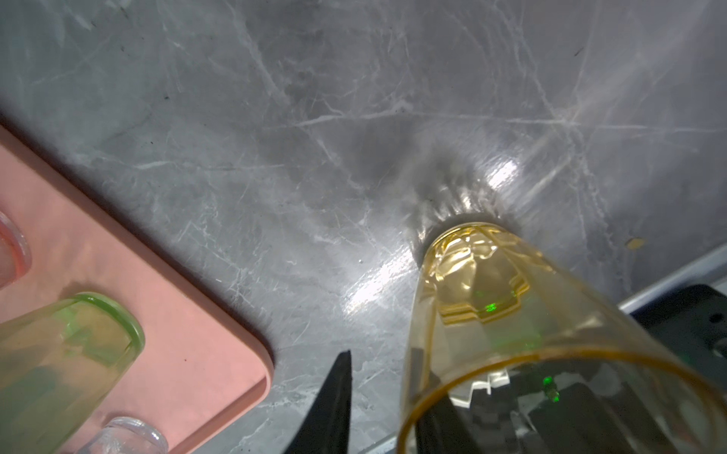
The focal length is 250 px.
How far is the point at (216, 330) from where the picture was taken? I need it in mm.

Estimated at 184 millimeters.

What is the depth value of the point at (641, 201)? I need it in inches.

4.9 inches or so.

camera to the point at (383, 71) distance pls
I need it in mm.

About 117 millimeters from the camera.

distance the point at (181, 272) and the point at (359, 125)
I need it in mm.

About 151 millimeters apart.

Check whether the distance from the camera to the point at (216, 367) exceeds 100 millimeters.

yes

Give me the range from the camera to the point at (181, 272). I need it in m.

Somewhere near 0.171 meters.

